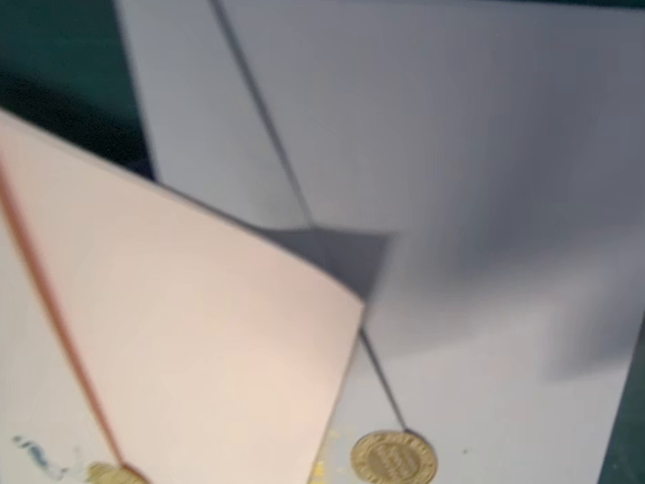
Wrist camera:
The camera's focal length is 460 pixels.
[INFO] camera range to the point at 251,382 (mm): 141
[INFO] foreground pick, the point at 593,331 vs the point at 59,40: point at 593,331
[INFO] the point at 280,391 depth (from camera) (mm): 138
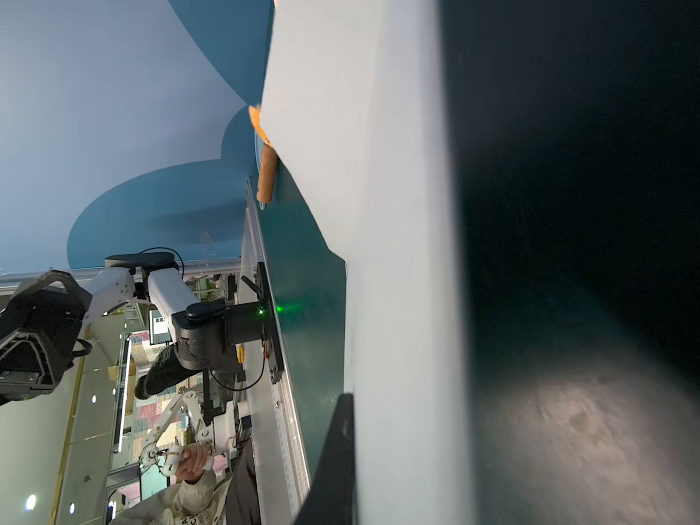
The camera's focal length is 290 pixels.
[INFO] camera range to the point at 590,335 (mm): 93
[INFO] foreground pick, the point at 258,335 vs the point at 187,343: point at 187,343
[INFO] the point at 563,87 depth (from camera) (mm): 93
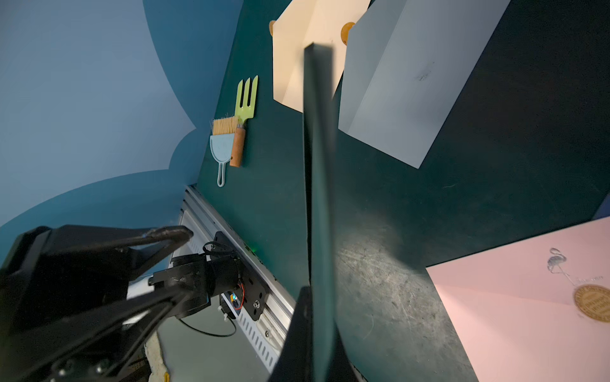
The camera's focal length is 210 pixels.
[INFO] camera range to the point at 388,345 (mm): 269
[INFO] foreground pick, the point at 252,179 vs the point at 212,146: point at 252,179
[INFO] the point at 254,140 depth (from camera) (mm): 464
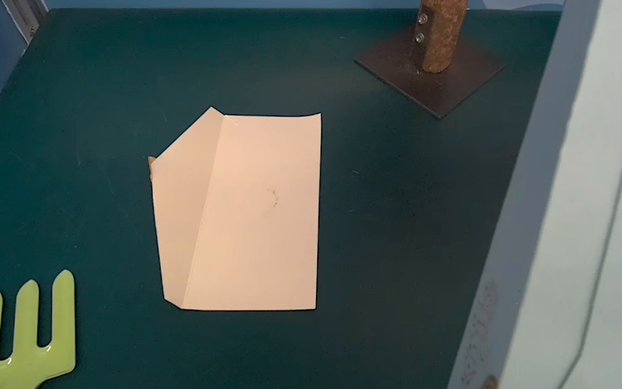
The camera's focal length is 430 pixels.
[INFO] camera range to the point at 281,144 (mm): 451
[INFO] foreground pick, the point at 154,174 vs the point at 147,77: point at 154,174
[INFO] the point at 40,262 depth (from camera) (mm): 390
